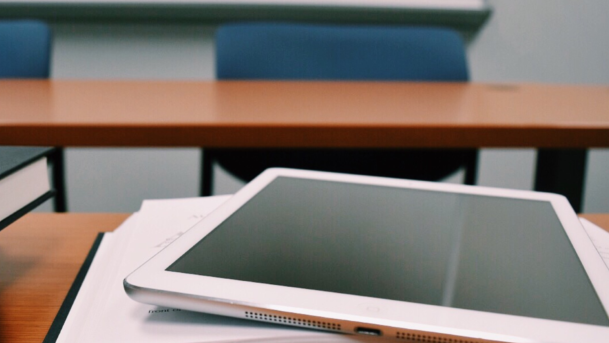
How far are the book page at (192, 339) and the tablet screen at (402, 249) from each other?
a. 97 mm
b. 201 mm
a

What depth does the camera see the book page at (192, 339) at?
a. 229 mm
b. 730 mm
c. 337 mm
d. 496 mm
a

What's the camera's distance to the white tablet at (403, 267)?
a. 147 mm
b. 446 mm
c. 256 mm
d. 776 mm
c

Please tell me the depth of the tablet screen at (402, 249) as seen from the camera.
a. 100 mm
b. 165 mm
c. 273 mm
c

